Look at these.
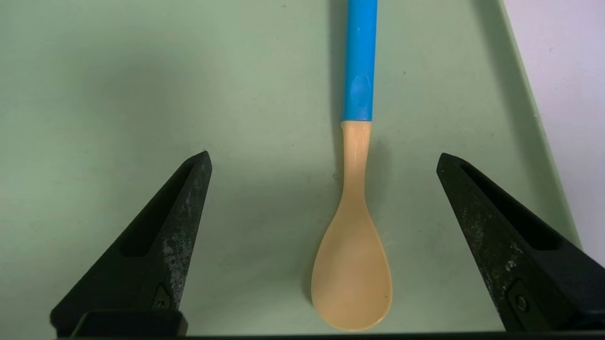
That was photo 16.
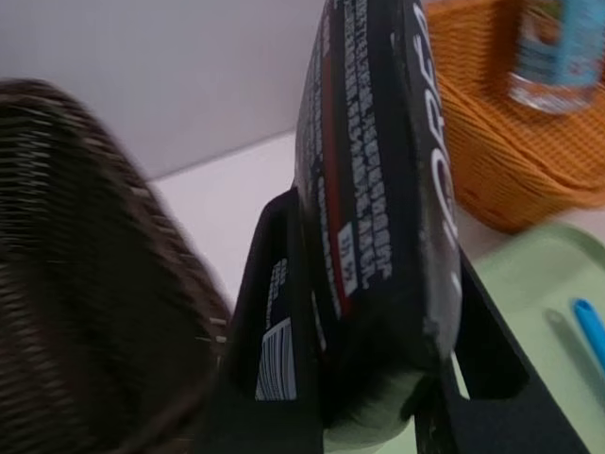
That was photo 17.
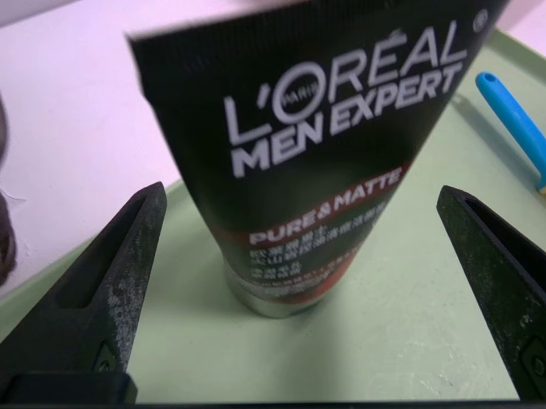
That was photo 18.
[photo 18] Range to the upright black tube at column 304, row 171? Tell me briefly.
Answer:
Looks like 7.3 centimeters.
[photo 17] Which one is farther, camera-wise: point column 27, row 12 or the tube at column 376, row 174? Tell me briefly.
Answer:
The farther one is point column 27, row 12.
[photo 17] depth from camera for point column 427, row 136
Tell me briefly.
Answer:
The depth is 7.3 centimeters.
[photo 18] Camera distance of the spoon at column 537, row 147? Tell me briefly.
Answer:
The spoon at column 537, row 147 sits about 20.0 centimeters away.
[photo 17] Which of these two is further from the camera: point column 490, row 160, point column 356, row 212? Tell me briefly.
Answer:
Point column 490, row 160 lies farther out.
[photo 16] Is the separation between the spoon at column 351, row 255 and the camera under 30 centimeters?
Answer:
Yes.
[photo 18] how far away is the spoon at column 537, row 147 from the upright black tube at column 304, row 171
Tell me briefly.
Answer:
Roughly 19.1 centimeters in a straight line.
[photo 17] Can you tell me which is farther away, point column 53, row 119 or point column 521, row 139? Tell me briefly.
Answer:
Point column 521, row 139.
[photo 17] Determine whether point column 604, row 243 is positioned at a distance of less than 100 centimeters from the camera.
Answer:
Yes.
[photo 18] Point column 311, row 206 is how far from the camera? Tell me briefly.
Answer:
8.3 centimeters, roughly.
